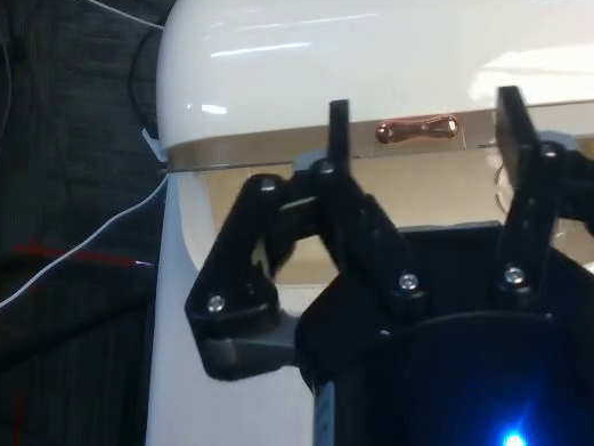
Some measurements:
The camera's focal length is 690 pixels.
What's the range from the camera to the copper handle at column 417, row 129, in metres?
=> 0.370 m
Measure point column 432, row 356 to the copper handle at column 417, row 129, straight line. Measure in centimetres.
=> 26.1 cm
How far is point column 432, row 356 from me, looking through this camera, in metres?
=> 0.123 m
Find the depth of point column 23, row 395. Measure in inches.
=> 62.9 in
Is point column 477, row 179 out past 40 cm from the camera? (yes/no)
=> yes
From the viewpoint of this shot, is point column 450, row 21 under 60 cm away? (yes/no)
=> yes
